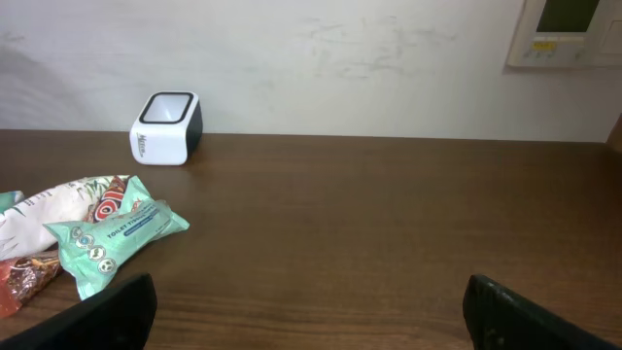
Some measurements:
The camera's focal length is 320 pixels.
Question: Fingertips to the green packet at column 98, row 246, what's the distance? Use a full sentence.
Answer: The green packet at column 98, row 246 sits 278 millimetres from the gripper's fingertips.

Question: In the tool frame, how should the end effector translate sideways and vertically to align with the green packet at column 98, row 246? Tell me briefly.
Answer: Move 196 millimetres left and 111 millimetres down.

